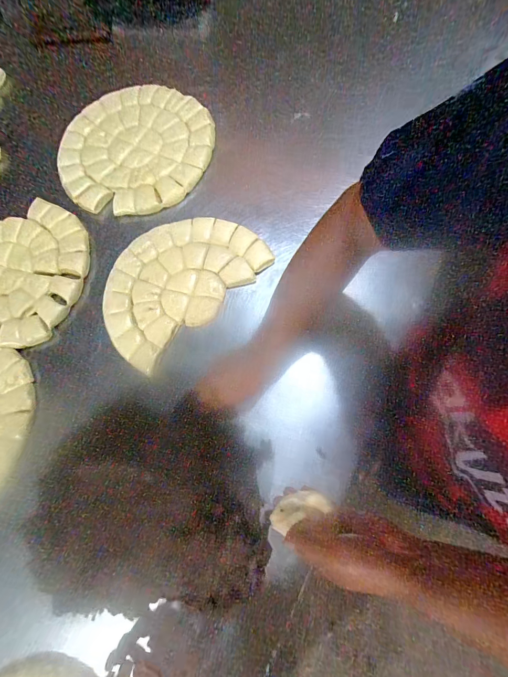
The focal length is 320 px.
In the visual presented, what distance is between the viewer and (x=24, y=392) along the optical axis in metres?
0.56

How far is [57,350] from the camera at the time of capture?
586 mm

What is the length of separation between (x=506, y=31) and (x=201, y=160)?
1.636 ft

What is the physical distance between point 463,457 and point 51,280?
2.308ft

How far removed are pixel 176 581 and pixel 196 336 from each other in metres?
0.37

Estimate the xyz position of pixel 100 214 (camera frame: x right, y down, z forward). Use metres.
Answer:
(-0.315, -0.254, 0.649)

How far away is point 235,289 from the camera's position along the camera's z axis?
23.38 inches

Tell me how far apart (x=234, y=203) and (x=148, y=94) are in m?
0.35

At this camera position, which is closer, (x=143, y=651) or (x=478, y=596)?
(x=478, y=596)

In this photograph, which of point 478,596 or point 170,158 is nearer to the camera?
point 478,596

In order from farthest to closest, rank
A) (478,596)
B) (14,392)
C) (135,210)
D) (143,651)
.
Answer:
(135,210)
(14,392)
(143,651)
(478,596)

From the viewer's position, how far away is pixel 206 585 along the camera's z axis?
462 mm

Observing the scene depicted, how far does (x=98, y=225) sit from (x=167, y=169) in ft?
0.60

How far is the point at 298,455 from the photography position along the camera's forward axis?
1.765ft

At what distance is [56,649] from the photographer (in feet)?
1.58

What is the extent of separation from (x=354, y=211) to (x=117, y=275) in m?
0.43

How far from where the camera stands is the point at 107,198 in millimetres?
655

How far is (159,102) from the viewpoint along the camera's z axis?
704 millimetres

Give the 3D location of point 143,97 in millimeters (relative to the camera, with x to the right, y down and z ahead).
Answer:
(-251, -546, 719)

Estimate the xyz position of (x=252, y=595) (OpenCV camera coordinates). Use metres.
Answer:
(-0.003, 0.385, 0.475)

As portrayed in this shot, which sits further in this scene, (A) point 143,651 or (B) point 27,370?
(B) point 27,370

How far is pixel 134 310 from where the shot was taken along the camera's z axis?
587 mm

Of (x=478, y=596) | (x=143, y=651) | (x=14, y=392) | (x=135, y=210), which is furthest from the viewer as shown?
(x=135, y=210)
